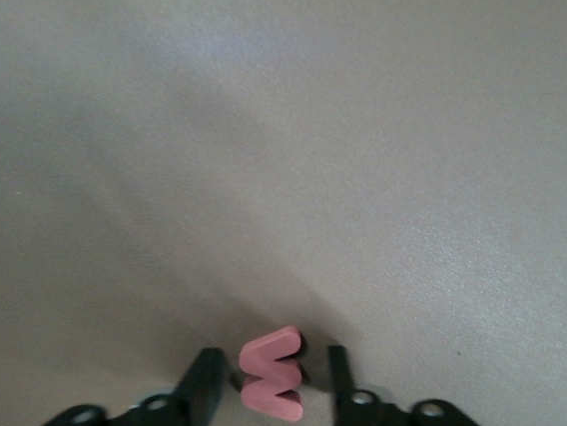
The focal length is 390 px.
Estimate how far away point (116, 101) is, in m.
0.149
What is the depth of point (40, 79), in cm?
14.8
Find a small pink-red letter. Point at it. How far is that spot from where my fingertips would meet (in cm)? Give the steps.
Where the fingertips would meet: pixel (273, 363), depth ≈ 16.4 cm
Small pink-red letter: pixel (272, 374), depth ≈ 14.9 cm
Ahead = object depth − fingertip depth = 14.9 − 16.4 = -1.5 cm
Right of the fingertips ≈ 0.0 cm
Down from the fingertips ≈ -0.1 cm
Total distance = √(ahead² + right² + down²) = √((-1.5)² + 0.0² + (-0.1)²) = 1.5 cm
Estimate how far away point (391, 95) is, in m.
0.150
